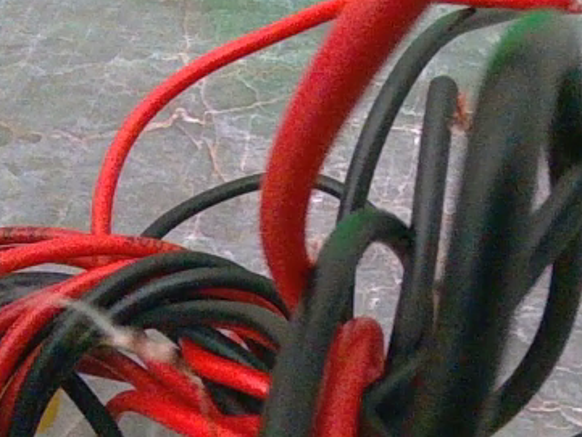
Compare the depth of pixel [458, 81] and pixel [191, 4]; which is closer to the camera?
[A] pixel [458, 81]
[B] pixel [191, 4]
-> [A] pixel [458, 81]
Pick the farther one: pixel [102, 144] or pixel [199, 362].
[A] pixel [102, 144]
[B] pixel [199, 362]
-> [A] pixel [102, 144]
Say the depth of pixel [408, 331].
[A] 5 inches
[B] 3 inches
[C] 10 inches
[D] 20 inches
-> [B] 3 inches
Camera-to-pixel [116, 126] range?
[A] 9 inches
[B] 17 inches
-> [A] 9 inches
